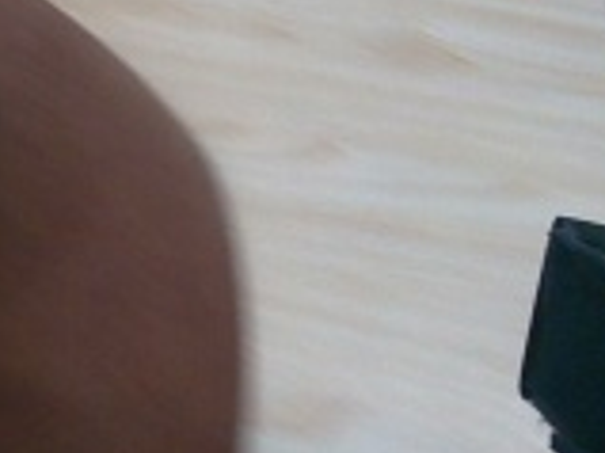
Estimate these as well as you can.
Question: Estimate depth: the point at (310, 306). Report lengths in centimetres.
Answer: 24

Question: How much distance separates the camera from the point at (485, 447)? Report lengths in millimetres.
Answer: 227

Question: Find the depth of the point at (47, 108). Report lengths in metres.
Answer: 0.21

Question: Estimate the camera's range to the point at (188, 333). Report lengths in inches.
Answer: 8

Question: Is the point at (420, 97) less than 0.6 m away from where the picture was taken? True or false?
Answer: True

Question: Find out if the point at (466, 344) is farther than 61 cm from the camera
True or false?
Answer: False

